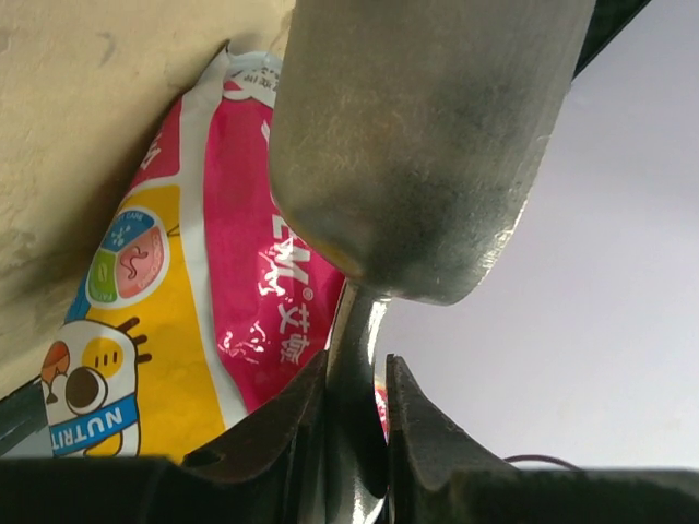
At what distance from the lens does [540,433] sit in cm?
83.8

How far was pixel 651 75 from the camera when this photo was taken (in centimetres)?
58.4

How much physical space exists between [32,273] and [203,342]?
0.441ft

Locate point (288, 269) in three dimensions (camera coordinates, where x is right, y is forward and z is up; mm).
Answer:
(-37, 291, -4)

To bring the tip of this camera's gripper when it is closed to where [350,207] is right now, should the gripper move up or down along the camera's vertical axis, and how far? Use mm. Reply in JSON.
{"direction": "up", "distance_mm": 36}

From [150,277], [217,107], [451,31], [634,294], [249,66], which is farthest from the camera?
[634,294]

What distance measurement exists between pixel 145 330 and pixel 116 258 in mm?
45

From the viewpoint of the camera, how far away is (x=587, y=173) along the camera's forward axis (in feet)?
2.136

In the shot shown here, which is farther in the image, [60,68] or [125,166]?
[125,166]

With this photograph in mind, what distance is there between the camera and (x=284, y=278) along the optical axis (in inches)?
11.45

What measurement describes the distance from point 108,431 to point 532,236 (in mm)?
623

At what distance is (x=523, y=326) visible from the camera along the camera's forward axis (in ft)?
2.520

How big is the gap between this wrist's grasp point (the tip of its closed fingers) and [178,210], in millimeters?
173

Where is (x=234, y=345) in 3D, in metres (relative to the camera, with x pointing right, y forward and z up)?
(-0.069, 0.286, -0.050)

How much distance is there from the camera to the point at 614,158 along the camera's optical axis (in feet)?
2.081

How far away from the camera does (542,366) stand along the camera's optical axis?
786mm

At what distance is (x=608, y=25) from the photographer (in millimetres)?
504

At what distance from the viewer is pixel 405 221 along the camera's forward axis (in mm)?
90

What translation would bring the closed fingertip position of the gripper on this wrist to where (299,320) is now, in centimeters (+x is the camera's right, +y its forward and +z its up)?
(-3.3, 14.9, -1.1)

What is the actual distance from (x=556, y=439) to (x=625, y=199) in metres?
0.456

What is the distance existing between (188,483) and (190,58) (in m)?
0.316

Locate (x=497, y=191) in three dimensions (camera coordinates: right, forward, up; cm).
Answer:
(2.9, 9.0, 1.4)

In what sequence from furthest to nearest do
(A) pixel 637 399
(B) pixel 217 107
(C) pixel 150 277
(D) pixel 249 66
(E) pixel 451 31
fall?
(A) pixel 637 399
(D) pixel 249 66
(B) pixel 217 107
(C) pixel 150 277
(E) pixel 451 31

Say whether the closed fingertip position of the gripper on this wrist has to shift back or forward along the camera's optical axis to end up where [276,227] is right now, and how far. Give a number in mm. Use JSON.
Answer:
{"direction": "forward", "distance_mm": 138}

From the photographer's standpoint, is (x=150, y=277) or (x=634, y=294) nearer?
(x=150, y=277)

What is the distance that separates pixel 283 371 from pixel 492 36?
249mm
